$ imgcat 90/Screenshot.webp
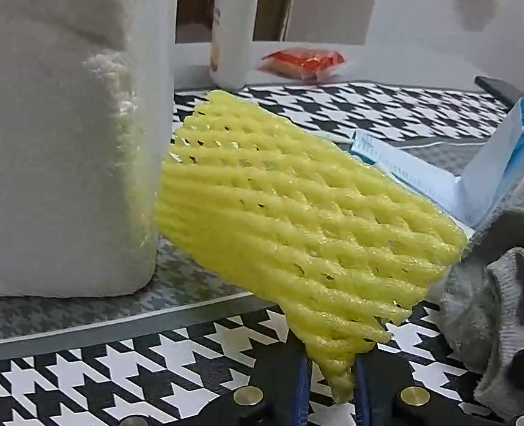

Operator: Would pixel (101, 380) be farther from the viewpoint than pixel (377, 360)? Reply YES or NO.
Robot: YES
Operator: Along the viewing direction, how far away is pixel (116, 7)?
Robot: 3.5 inches
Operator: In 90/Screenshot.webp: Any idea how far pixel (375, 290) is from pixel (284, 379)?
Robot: 1.2 inches
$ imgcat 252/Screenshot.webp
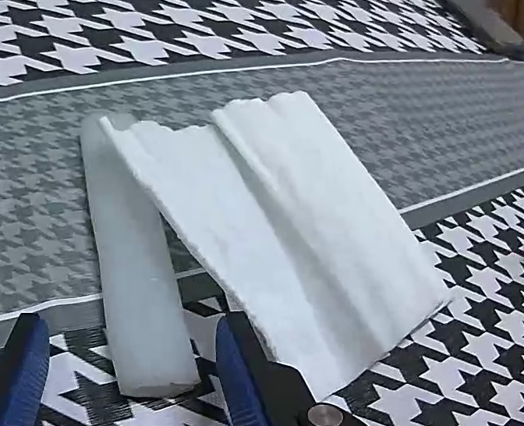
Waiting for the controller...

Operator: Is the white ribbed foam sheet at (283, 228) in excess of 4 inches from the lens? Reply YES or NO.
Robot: YES
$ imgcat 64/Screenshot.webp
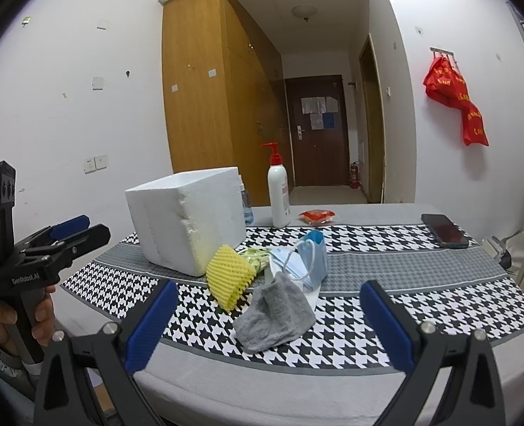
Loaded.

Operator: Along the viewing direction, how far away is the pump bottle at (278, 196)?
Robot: 19.7 inches
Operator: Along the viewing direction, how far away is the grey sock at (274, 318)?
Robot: 8.6 inches
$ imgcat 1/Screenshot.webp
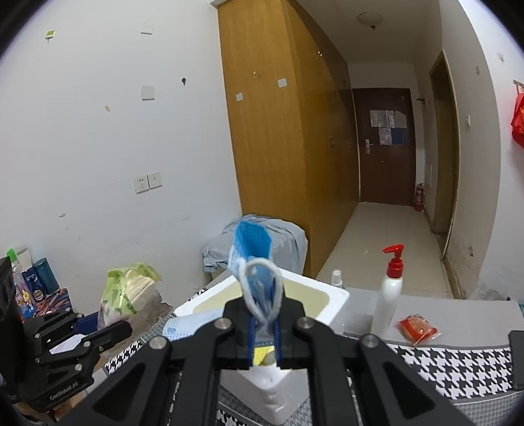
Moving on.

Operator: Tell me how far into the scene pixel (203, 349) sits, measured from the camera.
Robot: 2.3 inches
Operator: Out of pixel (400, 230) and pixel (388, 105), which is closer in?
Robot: Pixel (400, 230)
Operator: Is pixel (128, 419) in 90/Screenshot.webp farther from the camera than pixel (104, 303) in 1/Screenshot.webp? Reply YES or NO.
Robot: NO
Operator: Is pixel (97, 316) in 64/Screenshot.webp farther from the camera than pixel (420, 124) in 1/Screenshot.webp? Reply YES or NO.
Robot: NO
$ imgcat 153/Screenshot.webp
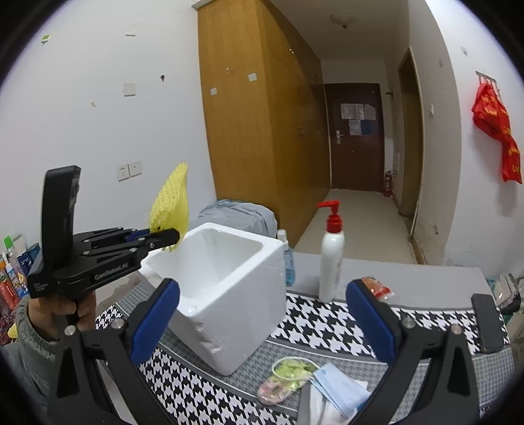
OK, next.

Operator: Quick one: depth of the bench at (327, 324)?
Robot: 12.4 inches
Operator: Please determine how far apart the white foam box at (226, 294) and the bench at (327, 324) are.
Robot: 8.6 inches
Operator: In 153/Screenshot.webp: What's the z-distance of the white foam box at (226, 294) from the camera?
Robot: 8.1 inches
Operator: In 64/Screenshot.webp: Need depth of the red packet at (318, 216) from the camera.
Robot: 19.8 inches
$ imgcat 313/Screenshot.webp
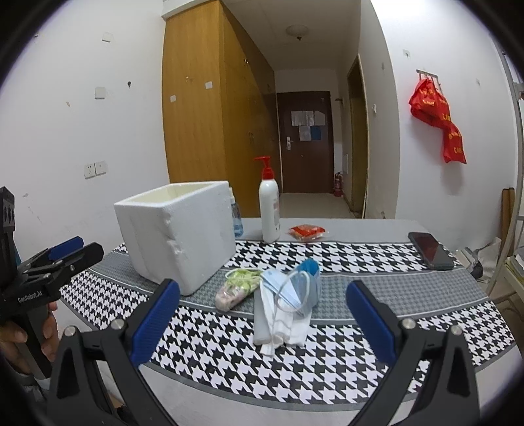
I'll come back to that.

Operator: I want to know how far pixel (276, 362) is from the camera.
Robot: 7.5 inches
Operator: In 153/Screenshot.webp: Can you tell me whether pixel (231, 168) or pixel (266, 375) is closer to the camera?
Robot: Pixel (266, 375)
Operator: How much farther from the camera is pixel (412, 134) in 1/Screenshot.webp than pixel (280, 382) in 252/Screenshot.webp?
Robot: 102.0 inches
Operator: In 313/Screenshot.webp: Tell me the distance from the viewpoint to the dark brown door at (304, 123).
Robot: 135.5 inches
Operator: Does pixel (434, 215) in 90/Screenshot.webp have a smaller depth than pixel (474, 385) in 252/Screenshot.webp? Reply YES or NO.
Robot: YES
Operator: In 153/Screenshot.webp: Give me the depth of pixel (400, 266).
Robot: 16.1 inches
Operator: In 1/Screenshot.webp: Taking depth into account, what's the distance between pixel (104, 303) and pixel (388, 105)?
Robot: 154.8 inches
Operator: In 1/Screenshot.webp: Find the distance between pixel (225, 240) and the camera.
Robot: 56.4 inches
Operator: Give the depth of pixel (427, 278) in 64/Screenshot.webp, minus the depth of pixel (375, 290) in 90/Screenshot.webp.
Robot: 6.8 inches
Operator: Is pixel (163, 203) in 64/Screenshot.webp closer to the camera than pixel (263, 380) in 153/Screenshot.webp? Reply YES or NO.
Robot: NO
